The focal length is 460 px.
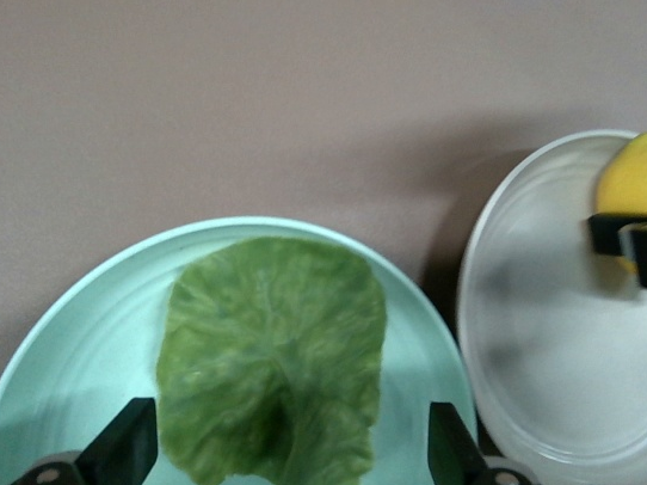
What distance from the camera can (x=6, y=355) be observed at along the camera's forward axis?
0.19 meters

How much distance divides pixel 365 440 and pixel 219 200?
0.13 meters

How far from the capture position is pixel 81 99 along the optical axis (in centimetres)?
20.4

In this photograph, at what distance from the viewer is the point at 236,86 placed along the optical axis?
8.81 inches

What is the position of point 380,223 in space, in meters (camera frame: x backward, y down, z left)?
(-0.238, -0.009, -0.029)

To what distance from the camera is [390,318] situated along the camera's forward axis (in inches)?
8.80

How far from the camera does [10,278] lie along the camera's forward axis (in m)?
0.19

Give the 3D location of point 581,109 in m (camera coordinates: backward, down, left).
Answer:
(-0.282, -0.081, -0.158)

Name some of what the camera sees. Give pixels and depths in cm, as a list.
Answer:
- mint green plate [74,308]: 18.0 cm
- beige plate [558,364]: 26.0 cm
- crinkled green lettuce [272,364]: 20.5 cm

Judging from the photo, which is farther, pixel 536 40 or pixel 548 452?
pixel 536 40

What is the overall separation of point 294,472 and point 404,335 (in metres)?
0.08

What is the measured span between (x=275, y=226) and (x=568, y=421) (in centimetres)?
20.2

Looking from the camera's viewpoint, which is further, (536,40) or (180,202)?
(536,40)

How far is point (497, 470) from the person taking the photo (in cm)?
10.8

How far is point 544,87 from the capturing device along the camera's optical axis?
27.6cm

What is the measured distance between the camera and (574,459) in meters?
0.26

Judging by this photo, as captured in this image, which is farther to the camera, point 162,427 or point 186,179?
point 186,179

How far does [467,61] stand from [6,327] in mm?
263
